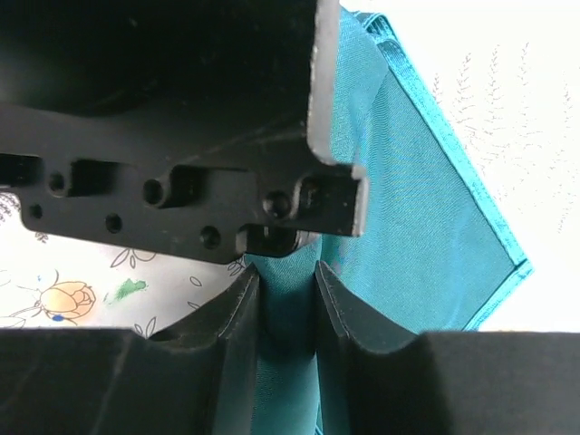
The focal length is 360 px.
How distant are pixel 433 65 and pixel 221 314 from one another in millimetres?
152

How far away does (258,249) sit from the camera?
6.7 cm

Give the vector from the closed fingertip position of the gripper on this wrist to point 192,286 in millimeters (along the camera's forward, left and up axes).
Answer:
(5, 41, -9)

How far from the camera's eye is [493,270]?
203 mm

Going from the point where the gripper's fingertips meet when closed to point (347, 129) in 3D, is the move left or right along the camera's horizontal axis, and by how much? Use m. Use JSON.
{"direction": "right", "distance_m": 0.025}

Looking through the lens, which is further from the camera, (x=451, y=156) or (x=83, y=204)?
(x=451, y=156)

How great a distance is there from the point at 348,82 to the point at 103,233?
4.36 inches

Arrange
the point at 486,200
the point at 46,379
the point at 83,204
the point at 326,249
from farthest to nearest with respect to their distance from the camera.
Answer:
the point at 486,200 > the point at 326,249 > the point at 83,204 > the point at 46,379

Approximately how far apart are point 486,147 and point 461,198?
0.098 feet

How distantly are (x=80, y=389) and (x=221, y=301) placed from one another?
67 millimetres

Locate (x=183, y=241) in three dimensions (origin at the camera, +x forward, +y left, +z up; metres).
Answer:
(0.062, 0.019, -0.003)

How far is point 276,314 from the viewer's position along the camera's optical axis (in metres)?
0.136

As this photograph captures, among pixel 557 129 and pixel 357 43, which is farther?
pixel 557 129

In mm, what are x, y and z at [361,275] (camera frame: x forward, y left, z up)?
(178, -35, -27)

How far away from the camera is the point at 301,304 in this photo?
139mm

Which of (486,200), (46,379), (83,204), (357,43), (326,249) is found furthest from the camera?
(486,200)

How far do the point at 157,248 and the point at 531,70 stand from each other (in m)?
0.211

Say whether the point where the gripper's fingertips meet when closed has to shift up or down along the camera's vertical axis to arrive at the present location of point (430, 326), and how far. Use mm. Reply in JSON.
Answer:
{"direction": "down", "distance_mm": 39}

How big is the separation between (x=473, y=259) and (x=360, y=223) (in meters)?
0.173

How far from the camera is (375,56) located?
0.482 ft

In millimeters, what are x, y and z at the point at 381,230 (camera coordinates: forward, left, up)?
(177, -45, -4)

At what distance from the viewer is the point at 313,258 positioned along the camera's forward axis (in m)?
0.142

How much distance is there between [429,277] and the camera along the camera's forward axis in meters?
0.191

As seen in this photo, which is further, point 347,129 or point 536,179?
point 536,179

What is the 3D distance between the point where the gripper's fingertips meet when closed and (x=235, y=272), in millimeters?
25

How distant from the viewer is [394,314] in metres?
0.189

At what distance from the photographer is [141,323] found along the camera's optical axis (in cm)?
15.1
